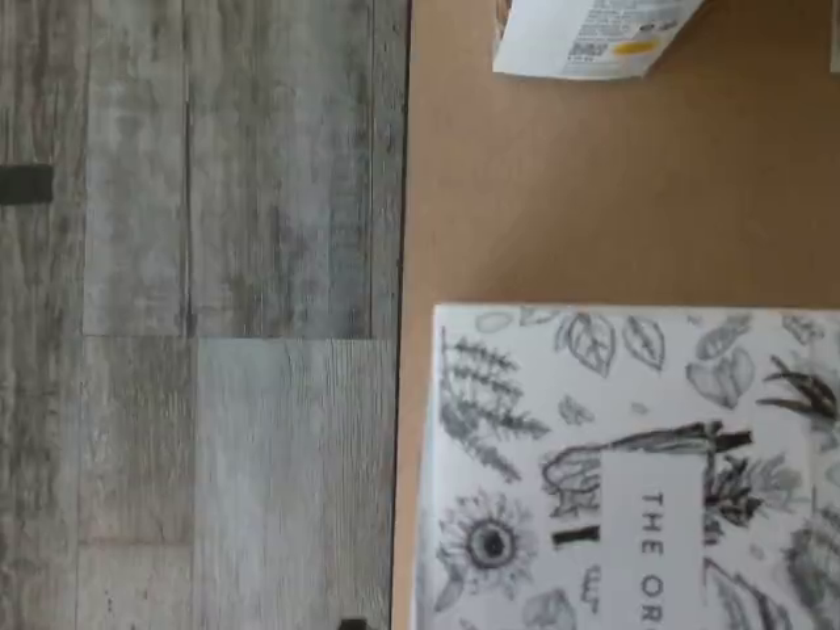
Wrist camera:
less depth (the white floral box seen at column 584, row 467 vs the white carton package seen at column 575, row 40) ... The white floral box.
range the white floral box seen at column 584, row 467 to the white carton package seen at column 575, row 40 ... 18.7cm.
